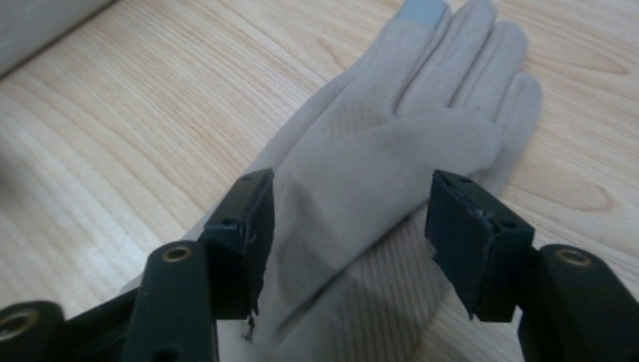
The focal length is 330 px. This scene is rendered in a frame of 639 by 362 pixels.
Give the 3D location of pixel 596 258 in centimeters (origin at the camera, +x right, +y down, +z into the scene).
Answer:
(5.4, 1.5, 6.4)

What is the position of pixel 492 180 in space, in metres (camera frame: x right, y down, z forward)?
(0.057, 0.000, 0.108)

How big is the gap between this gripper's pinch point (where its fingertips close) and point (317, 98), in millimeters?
46

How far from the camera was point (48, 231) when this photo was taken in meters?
0.135

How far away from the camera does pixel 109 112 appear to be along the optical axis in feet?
0.520

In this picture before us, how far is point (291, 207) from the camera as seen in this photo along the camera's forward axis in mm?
103

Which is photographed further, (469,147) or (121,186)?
(121,186)

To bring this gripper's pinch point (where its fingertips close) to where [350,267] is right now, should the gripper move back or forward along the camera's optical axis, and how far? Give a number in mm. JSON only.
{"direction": "back", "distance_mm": 18}

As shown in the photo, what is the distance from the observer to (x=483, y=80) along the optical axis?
121 millimetres

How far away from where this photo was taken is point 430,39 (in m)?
0.131

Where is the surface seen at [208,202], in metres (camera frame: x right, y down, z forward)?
(-0.045, 0.009, 0.134)

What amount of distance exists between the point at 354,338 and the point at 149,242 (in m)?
0.089

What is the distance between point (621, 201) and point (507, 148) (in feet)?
0.140

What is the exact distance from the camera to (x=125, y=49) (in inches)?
6.94

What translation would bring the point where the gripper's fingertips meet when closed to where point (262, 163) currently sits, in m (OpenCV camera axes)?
(-0.029, -0.013, 0.008)

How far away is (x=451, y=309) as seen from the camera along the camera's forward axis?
9.8 centimetres

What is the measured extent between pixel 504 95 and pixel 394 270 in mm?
84

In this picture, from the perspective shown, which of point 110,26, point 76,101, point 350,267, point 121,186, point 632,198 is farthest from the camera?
point 110,26

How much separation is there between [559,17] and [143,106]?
8.13 inches

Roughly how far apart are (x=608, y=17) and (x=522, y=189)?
10.6 cm

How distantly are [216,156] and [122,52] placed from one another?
3.58 inches

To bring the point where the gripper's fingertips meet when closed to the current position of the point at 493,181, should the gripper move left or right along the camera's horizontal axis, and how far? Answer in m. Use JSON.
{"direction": "right", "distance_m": 0.051}

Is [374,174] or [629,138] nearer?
[374,174]

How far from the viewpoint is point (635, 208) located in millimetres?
117

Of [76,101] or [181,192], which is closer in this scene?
[181,192]

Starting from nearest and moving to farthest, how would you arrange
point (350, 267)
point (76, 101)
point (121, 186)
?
1. point (350, 267)
2. point (121, 186)
3. point (76, 101)

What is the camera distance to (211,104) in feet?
0.508
